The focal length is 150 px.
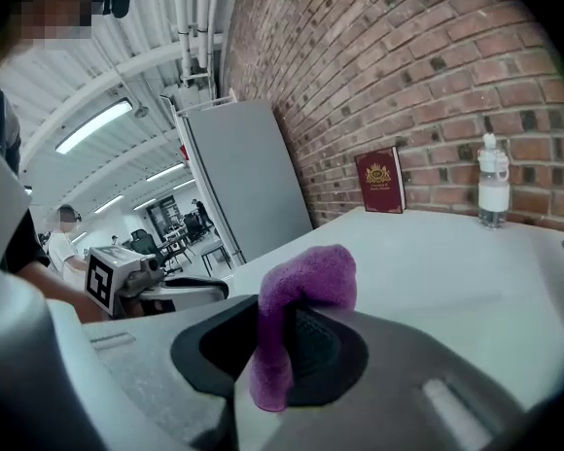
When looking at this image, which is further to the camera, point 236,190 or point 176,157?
point 176,157

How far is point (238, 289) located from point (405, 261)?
396mm

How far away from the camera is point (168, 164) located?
11.012 feet

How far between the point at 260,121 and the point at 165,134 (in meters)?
3.097

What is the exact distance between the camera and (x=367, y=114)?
16.01 inches

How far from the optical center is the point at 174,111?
91.2 centimetres

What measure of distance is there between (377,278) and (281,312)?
0.247 m

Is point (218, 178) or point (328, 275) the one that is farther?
point (218, 178)

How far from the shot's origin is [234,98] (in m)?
1.092

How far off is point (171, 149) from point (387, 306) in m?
4.570

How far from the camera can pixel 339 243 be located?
0.419 meters

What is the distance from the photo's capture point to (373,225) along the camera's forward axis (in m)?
0.435

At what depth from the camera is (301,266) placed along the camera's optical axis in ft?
0.305

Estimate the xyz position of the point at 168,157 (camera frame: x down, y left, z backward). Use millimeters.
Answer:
(-1927, 3204, -3268)

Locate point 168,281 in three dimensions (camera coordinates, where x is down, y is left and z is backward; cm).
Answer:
(8.3, 16.3, -17.2)

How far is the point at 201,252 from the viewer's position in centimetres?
204.9

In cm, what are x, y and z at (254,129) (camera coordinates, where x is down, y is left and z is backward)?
(-55.3, 15.4, -74.5)

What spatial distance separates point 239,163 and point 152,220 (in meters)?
4.366

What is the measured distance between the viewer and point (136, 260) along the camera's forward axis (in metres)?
0.148

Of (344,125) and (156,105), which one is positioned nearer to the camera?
(344,125)

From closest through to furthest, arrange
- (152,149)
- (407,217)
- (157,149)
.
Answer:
(407,217)
(152,149)
(157,149)

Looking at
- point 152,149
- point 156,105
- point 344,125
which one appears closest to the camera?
point 344,125

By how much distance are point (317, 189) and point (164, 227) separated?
4490mm
